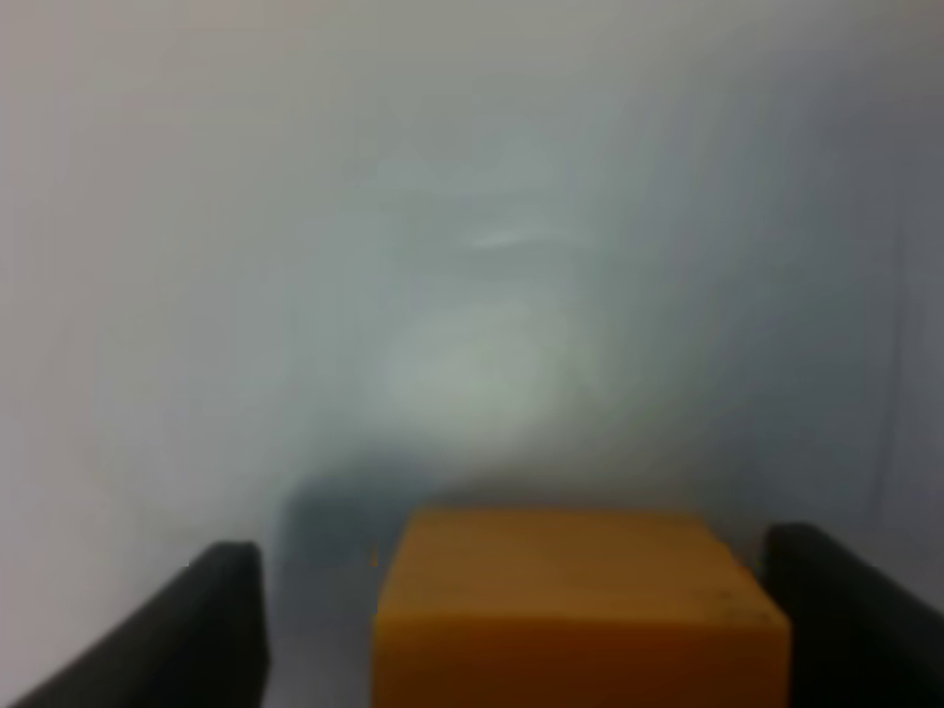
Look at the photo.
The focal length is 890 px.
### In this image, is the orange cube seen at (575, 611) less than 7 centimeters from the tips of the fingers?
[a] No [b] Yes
[b]

